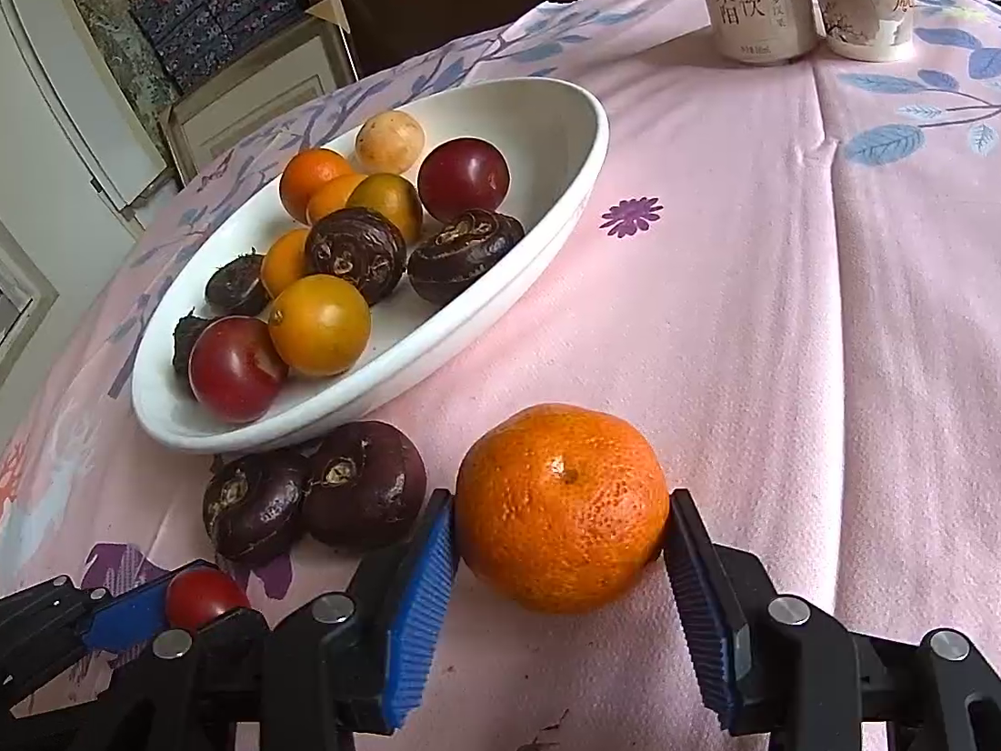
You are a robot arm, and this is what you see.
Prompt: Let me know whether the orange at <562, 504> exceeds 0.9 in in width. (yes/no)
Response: yes

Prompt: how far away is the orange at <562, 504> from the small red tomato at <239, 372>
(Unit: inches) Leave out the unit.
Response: 5.6

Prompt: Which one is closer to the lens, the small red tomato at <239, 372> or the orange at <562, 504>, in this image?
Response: orange

